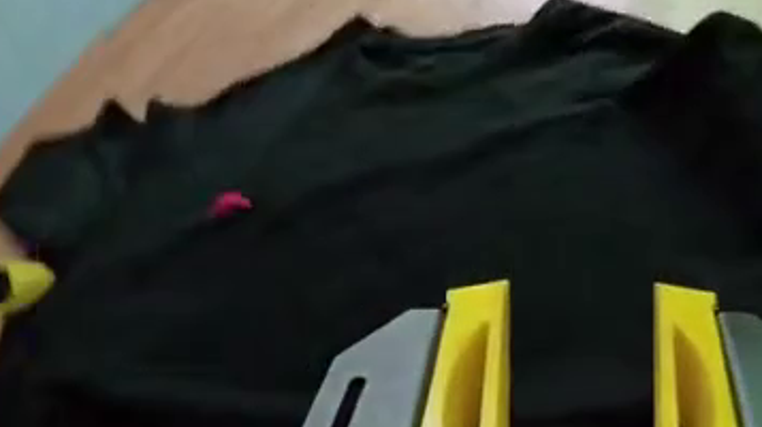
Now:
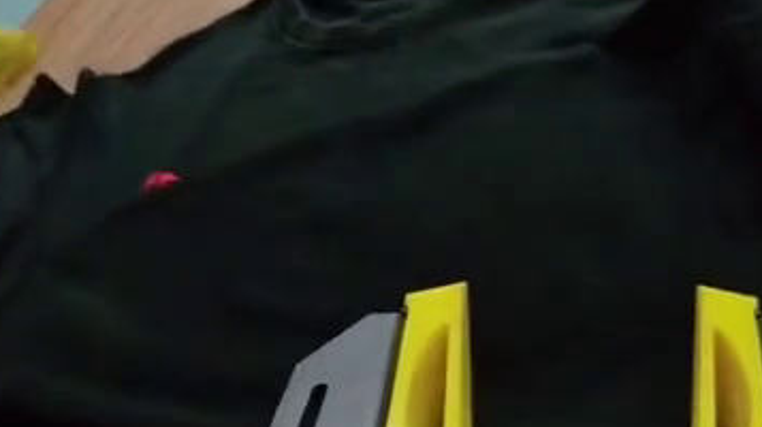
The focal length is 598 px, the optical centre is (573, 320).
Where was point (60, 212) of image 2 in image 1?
[131, 225]
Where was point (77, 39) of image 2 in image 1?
[144, 70]
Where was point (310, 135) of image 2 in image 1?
[365, 170]
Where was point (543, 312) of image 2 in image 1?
[556, 320]
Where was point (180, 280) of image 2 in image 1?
[245, 287]
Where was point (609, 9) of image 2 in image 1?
[628, 69]
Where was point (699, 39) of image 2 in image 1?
[700, 98]
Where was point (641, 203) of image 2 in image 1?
[643, 234]
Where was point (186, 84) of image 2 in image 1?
[252, 120]
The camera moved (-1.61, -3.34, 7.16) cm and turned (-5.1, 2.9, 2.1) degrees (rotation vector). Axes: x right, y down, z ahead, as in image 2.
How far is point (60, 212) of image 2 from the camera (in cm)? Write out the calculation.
Same point in image 1: (131, 225)
Lens distortion: too large to triangulate
Depth ≈ 56.3 cm
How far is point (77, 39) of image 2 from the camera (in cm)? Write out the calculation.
Same point in image 1: (144, 70)
Lens distortion: too large to triangulate
Depth ≈ 92.4 cm
